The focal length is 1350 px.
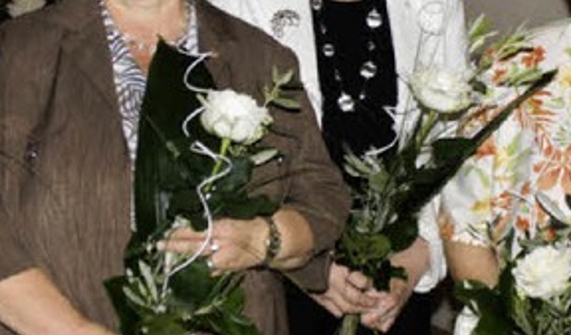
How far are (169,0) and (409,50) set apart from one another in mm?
739

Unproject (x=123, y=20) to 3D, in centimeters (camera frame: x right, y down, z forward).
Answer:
(-31, -28, 259)

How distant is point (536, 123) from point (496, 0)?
268 cm

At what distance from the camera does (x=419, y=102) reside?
8.75 ft

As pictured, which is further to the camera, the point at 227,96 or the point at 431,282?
the point at 431,282

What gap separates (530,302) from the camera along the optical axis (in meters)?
2.41

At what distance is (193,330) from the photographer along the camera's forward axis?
234cm

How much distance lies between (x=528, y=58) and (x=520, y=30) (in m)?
0.06

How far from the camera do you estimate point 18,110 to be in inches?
94.9

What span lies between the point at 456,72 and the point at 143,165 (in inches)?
26.1

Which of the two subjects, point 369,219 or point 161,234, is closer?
point 161,234

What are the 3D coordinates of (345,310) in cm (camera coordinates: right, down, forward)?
(13, 31, 291)

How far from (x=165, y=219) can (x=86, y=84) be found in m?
0.33

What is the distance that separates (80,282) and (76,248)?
0.06 meters

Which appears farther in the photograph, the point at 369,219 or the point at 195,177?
the point at 369,219

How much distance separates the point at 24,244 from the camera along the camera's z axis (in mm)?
2404

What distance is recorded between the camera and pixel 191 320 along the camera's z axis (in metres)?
2.31

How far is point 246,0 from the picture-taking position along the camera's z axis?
3.13 meters

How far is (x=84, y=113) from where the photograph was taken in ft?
7.98

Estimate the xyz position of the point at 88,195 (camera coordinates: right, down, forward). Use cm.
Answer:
(-34, 5, 240)

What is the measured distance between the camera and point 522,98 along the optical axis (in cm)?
260
